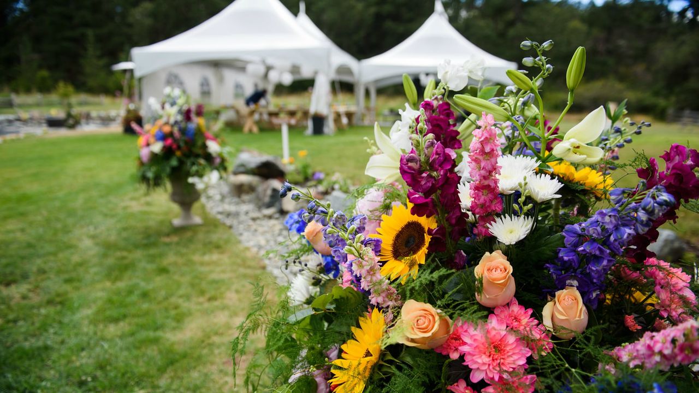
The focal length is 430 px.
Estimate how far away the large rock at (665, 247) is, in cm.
282.0
